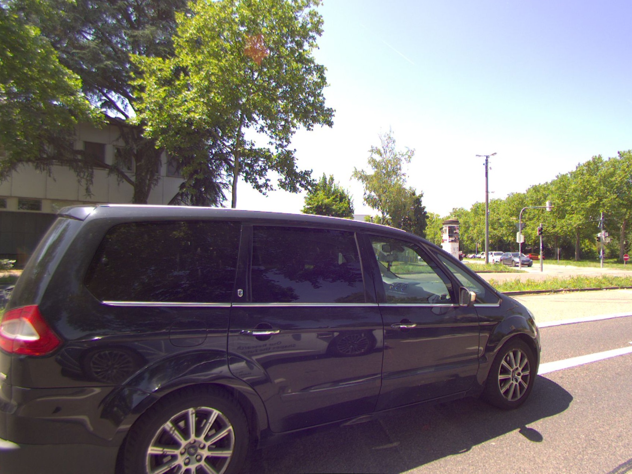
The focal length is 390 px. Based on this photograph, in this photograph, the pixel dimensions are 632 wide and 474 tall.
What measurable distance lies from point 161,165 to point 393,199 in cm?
2139

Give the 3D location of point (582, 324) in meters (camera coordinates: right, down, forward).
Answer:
(5.14, 1.61, 7.15)

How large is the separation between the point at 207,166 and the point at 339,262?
17334 millimetres

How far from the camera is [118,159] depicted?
85.0 feet

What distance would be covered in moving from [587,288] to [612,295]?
81.5 inches

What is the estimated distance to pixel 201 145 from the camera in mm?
21008

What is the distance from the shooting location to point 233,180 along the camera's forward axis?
1767 cm

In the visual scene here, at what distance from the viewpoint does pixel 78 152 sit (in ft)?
66.4

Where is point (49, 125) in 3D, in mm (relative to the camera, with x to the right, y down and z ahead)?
(-9897, -3987, 15258)

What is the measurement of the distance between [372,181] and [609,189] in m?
38.6

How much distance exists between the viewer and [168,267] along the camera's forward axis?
217 centimetres

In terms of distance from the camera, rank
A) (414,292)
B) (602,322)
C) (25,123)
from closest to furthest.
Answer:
(414,292) < (602,322) < (25,123)

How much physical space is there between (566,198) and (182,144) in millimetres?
61635

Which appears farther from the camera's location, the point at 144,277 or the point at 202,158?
the point at 202,158

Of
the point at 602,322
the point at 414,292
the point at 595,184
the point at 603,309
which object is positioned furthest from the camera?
the point at 595,184

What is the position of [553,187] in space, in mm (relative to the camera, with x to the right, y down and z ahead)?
(41944, -8453, 65845)

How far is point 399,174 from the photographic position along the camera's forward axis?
41.1 metres

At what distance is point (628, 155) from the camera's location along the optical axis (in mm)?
53155

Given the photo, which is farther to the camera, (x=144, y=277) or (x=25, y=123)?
(x=25, y=123)

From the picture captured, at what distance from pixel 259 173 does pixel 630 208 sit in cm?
5627

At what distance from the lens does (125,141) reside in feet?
69.5

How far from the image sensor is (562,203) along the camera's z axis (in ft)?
213
